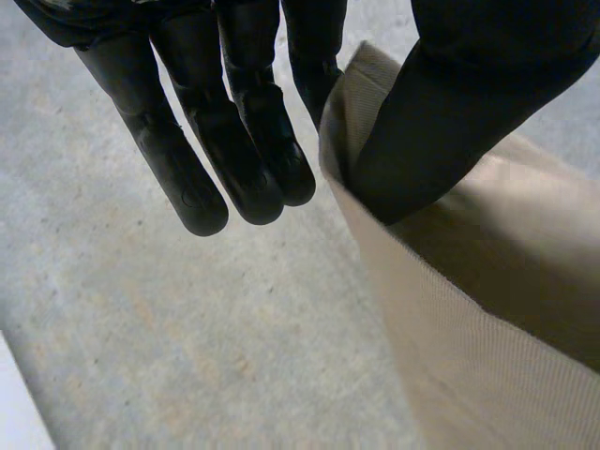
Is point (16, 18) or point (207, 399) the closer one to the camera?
point (207, 399)

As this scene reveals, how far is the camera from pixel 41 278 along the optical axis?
0.679 meters

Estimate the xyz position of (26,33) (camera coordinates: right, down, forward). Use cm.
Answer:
(-62.3, -44.3, 83.0)

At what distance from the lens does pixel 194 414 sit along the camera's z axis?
624mm

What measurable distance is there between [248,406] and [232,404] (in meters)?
0.028

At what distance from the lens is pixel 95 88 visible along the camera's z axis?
2.611 feet

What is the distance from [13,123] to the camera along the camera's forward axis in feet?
2.514

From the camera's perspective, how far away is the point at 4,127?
2.505 ft

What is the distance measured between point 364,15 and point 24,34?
2.571ft

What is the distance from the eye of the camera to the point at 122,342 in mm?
652

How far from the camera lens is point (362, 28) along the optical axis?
870mm

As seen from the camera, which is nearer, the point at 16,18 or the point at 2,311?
the point at 2,311

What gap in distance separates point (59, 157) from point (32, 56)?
10.45 inches

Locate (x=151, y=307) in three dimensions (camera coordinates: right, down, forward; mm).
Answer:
(-274, 146, 671)

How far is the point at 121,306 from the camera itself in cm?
67.0

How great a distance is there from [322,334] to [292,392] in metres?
0.111

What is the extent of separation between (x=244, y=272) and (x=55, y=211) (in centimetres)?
39.3

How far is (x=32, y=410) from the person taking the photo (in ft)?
2.012

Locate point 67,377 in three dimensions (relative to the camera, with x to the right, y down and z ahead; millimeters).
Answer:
(-406, 260, 633)

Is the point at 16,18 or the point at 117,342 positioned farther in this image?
the point at 16,18

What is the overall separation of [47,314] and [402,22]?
3.225ft
